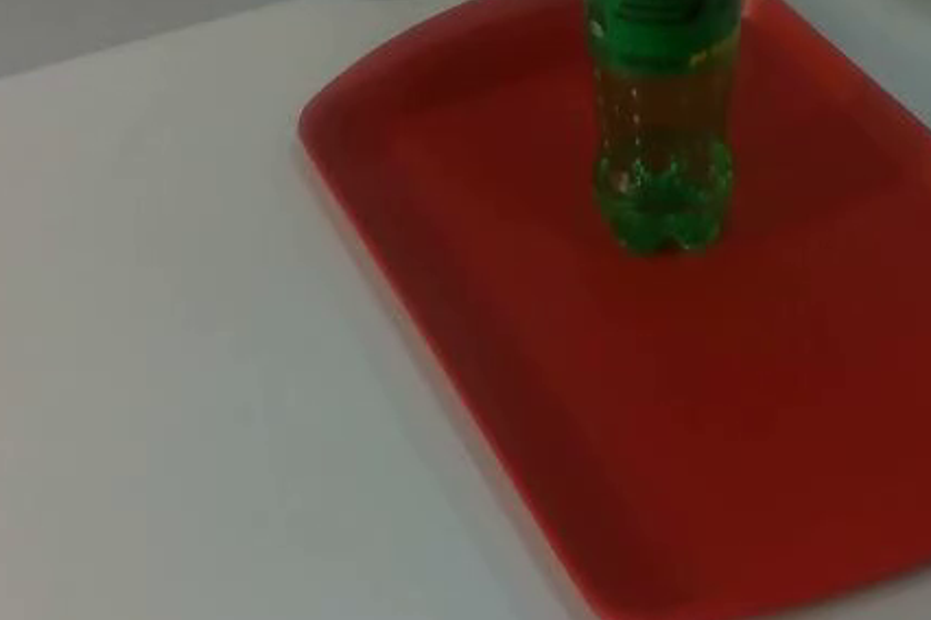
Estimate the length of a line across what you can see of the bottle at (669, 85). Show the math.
Physical size: about 5.3 cm
Edge pixels: (595, 85), (731, 85)
Size in pixels = 731 - 595 = 136 px
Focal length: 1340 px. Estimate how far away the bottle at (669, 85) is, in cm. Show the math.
Distance from the camera = focal length * physical size / size in pixels = 1340 * 5.3 / 136 = 52.2 cm
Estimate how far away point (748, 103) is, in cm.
65.5
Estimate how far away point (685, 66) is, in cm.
50.7
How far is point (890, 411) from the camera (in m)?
0.522
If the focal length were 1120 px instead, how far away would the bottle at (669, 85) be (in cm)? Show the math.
Distance from the camera = focal length * physical size / size in pixels = 1120 * 5.3 / 136 = 43.6 cm
